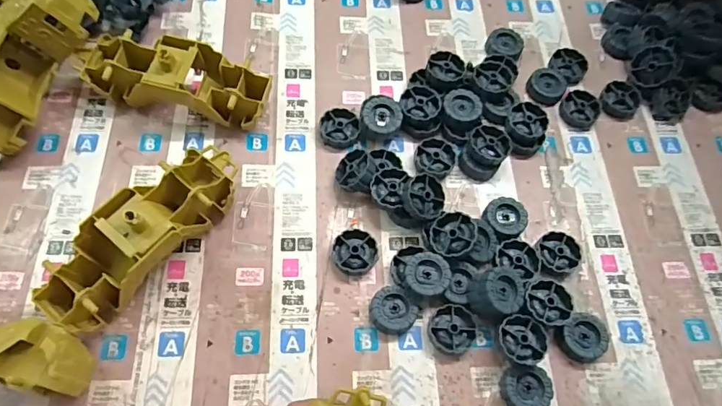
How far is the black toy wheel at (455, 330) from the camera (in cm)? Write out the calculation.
Edge pixels: (453, 304), (453, 356)
Actual size: about 4.3 cm
Size in the image = 356 - 304 = 52 px
Focal length: about 460 px
Distance = focal length * actual size / size in the image = 460 * 4.3 / 52 = 38.0 cm
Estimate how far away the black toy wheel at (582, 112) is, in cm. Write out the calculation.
Edge pixels: (558, 110), (600, 110)
Actual size: about 4.3 cm
Size in the image = 600 - 558 = 42 px
Distance = focal length * actual size / size in the image = 460 * 4.3 / 42 = 47.1 cm
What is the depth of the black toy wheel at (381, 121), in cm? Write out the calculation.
Edge pixels: (380, 94), (380, 141)
Actual size: about 4.5 cm
Size in the image = 141 - 94 = 47 px
Distance = focal length * actual size / size in the image = 460 * 4.5 / 47 = 44.0 cm
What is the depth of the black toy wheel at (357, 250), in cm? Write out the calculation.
Edge pixels: (354, 229), (354, 276)
Actual size: about 4.1 cm
Size in the image = 276 - 229 = 47 px
Distance = focal length * actual size / size in the image = 460 * 4.1 / 47 = 40.1 cm
